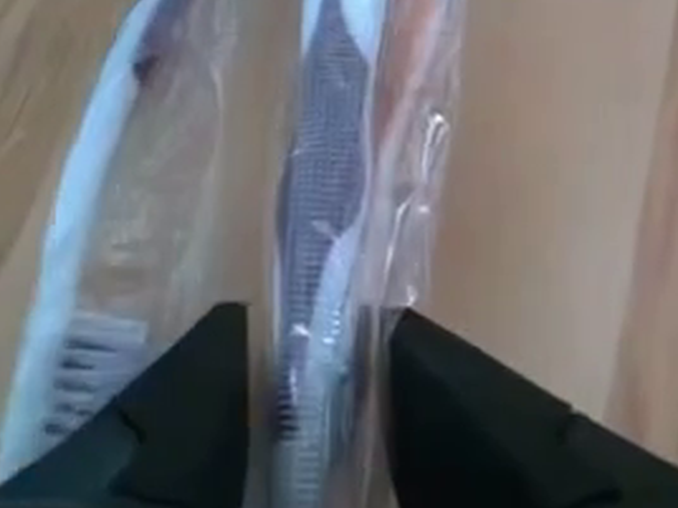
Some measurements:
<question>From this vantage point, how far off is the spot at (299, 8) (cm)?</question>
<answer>13 cm.</answer>
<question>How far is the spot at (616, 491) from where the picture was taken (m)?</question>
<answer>Roughly 0.06 m from the viewpoint.</answer>
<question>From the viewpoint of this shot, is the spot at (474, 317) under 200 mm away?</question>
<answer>Yes</answer>
